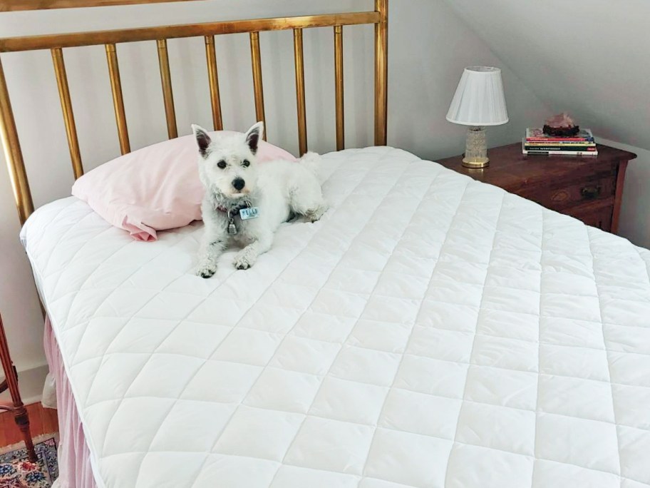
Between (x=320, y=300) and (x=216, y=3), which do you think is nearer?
(x=320, y=300)

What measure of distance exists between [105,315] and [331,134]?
154cm

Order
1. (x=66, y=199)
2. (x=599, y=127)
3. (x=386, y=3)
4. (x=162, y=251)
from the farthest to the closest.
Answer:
(x=599, y=127) → (x=386, y=3) → (x=66, y=199) → (x=162, y=251)

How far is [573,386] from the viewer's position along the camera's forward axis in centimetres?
111

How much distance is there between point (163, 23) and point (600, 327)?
5.60ft

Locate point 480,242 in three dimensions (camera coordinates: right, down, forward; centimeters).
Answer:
(42, 0, 172)

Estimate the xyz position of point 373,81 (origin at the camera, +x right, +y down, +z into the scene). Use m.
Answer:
(0.21, -0.69, 2.73)

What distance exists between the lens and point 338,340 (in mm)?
1272

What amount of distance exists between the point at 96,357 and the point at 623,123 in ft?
7.91

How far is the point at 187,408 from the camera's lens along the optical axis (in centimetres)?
109

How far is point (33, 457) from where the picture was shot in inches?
78.2

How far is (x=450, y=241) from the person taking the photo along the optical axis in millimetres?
1734

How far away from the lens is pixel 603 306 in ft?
4.50

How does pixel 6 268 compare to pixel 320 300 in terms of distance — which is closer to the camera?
pixel 320 300

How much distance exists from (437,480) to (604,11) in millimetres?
1742

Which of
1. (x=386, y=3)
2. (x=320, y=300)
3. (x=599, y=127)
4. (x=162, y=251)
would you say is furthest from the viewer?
(x=599, y=127)

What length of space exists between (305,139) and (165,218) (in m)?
0.84

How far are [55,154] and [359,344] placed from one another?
1.45 metres

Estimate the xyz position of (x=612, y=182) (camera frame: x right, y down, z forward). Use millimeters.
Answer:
(1242, -266, 2770)

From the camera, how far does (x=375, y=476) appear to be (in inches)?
36.6

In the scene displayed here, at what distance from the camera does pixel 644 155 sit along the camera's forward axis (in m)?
2.92

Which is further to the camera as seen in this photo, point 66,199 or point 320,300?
point 66,199

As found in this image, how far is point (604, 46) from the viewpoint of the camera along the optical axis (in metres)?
2.26
